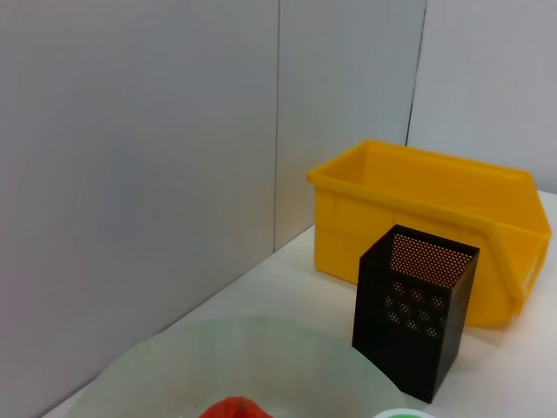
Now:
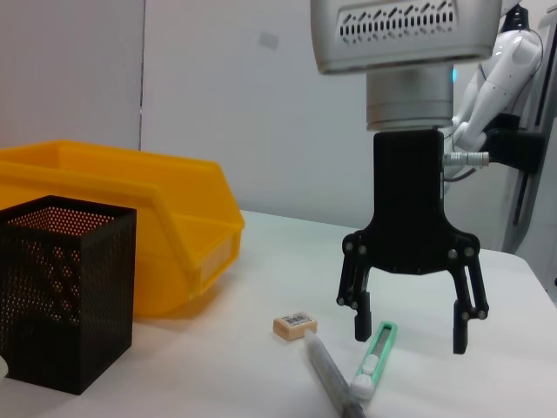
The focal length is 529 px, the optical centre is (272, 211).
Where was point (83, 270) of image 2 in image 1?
[449, 313]
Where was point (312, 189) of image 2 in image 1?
out of view
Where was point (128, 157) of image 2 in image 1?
[434, 161]
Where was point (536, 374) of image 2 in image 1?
out of view
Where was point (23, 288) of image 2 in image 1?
[393, 316]
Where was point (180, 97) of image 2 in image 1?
[459, 68]
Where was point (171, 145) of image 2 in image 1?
[444, 117]
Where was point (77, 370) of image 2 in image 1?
[432, 386]
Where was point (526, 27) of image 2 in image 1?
out of view
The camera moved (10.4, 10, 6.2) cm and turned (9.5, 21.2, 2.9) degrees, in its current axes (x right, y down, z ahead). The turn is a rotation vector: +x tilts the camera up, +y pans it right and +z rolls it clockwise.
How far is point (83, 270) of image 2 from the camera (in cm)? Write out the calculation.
In image 1: (449, 313)
Lens distortion: small
With the camera's turn undone = (449, 313) rotated by (-9.5, -21.2, -2.9) degrees = (257, 396)
Parallax in x = 257 − 83 = 174 px
Pixels from centre = 257 − 272 = -15 px
Depth = (focal length × move right − pixels from centre × move ahead) / parallax = (529 × 10.4 − (-15) × 6.2) / 174 = (5501.6 − (-93)) / 174 = 5594.6 / 174 = 32.2 cm
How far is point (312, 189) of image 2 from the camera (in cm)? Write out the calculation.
In image 1: out of view, so can't triangulate
Depth ≈ 86.1 cm
